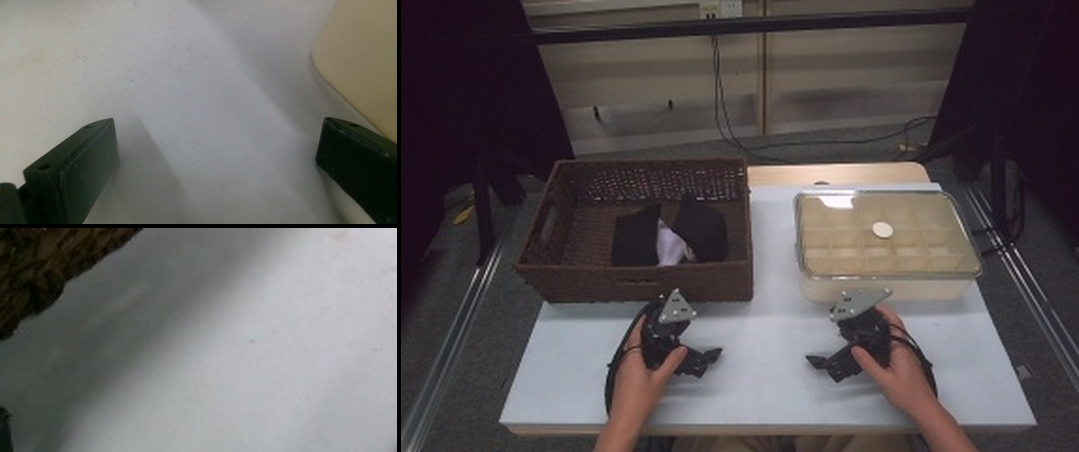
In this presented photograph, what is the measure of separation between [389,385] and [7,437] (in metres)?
0.080

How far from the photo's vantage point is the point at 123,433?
0.100 metres

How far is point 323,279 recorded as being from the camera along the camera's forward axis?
0.122m

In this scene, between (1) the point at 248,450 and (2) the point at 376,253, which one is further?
(2) the point at 376,253

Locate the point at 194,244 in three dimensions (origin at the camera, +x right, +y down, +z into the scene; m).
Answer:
(-0.001, -0.025, 0.129)

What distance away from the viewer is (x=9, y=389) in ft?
0.346

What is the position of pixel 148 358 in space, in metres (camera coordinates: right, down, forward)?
(-0.012, 0.004, 0.110)

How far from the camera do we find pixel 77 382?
0.350 feet

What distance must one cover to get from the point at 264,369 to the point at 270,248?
36mm

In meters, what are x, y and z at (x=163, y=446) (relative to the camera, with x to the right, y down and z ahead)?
(-0.007, 0.022, 0.098)

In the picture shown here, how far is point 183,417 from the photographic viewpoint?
102mm

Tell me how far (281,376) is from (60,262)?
0.057m

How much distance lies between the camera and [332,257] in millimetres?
126

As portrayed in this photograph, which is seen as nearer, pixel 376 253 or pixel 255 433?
pixel 255 433

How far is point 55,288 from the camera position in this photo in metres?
0.114

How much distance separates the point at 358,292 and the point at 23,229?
0.079 meters

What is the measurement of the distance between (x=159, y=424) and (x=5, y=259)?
46mm

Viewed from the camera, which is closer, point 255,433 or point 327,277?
point 255,433

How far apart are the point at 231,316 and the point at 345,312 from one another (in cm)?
2.8

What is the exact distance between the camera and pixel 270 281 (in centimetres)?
12.2

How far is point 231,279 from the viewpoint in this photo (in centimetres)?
12.2
